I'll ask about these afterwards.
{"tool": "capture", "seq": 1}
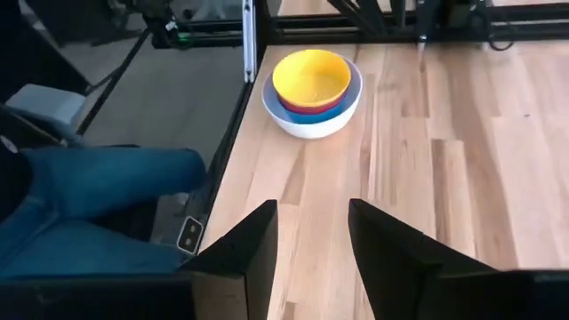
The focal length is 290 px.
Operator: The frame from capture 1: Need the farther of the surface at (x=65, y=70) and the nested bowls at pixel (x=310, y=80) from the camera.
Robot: the surface at (x=65, y=70)
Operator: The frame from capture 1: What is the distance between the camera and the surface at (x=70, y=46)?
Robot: 2.48 m
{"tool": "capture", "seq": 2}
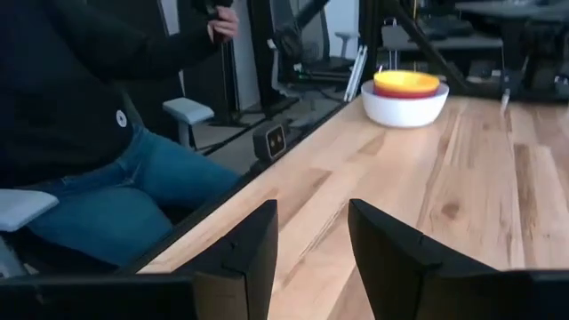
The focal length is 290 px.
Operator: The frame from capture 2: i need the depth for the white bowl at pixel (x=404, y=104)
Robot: 0.50 m
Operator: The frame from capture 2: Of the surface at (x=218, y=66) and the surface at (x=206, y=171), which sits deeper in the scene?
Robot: the surface at (x=218, y=66)
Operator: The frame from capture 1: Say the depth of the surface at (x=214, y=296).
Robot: 0.04 m
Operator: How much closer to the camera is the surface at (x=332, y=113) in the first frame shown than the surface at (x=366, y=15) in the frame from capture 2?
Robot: 0.24 m
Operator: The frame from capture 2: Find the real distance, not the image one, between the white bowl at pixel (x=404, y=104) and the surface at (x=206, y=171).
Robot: 0.61 m
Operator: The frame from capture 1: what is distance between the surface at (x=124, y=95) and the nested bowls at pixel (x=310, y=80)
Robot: 1.99 m
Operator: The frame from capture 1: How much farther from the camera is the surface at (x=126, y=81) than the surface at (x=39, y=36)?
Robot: 0.34 m
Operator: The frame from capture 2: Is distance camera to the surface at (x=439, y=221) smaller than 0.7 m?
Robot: yes
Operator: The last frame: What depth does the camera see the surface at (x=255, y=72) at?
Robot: 2.96 m
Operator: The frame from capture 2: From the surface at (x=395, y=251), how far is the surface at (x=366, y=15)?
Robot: 0.74 m
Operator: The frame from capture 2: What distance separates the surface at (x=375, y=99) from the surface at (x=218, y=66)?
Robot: 2.47 m
